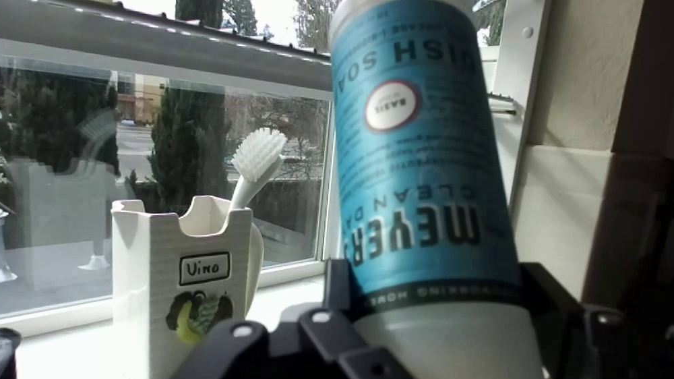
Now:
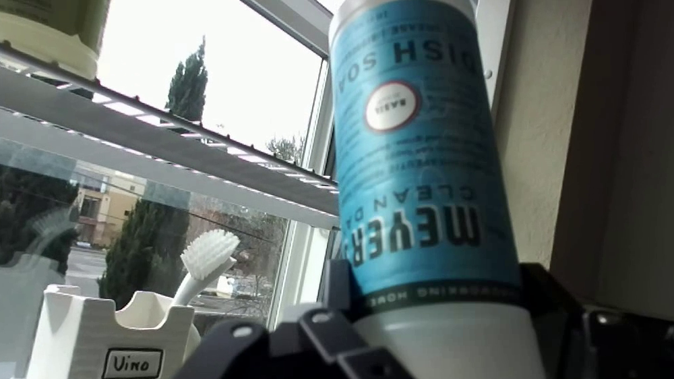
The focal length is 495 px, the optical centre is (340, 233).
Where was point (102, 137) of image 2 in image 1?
[133, 53]
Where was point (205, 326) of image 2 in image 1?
[261, 213]
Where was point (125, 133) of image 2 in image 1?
[155, 42]
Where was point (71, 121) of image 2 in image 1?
[99, 39]
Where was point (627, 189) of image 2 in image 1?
out of view
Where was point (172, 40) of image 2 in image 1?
out of view
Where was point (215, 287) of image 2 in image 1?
hidden
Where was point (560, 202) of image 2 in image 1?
[634, 54]
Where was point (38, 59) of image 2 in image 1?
out of view
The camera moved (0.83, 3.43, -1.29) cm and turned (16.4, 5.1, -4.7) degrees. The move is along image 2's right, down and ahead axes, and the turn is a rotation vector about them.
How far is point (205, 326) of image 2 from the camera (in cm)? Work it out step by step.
In image 1: (261, 213)
Lens distortion: small
Corrected for the turn = (261, 213) rotated by (-16.4, -5.1, 4.7) degrees = (208, 349)
Parallax in y = 349 - 326 = 23 px
Pixels from centre = 349 - 233 = 116 px
Depth = (focal length * move down - pixels from centre * move ahead) / parallax = (495 * 3.43 - 116 * (-1.29)) / 23 = (1697.85 - (-149.64)) / 23 = 1847.49 / 23 = 80.3 cm
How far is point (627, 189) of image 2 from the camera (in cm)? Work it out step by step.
In image 1: out of view, so can't triangulate
Depth ~ 87.1 cm
